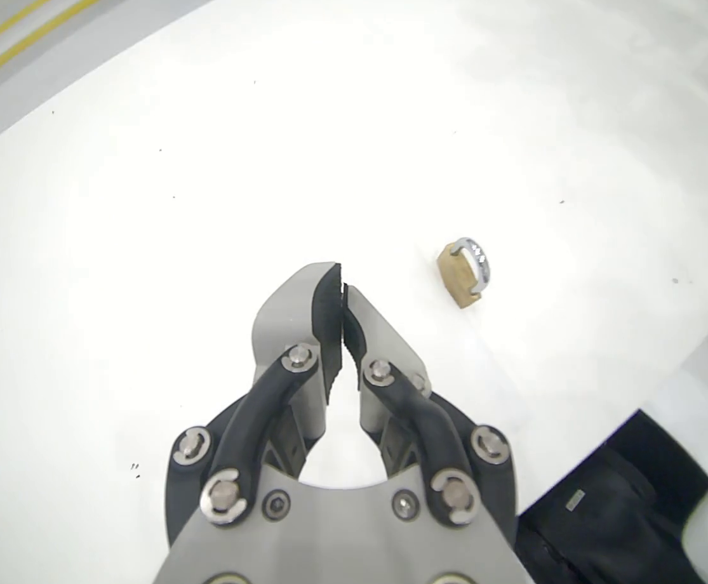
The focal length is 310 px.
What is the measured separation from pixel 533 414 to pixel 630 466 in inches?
20.52

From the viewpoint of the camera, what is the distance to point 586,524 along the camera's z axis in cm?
49.1

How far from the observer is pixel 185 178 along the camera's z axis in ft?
0.91

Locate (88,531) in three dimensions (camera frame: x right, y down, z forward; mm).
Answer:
(-198, 179, 203)

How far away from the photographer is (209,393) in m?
0.23

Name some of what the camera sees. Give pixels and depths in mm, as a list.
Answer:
- white counter [286,111]: 291 mm
- brass lock [458,279]: 216 mm

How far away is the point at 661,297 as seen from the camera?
238 mm

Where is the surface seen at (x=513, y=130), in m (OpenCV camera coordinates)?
(0.149, -0.151, 0.278)

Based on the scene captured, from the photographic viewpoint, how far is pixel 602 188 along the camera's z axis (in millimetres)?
262

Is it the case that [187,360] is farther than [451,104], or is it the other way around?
[451,104]

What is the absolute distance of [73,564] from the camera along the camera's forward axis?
0.20 metres

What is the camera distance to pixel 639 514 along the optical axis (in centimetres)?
46.8

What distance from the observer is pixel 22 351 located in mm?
241

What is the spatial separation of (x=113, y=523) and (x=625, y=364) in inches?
15.92

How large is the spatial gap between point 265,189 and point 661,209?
0.36 m

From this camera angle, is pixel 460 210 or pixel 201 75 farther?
pixel 201 75

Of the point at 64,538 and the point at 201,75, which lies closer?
the point at 64,538

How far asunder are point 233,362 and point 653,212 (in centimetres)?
38.1
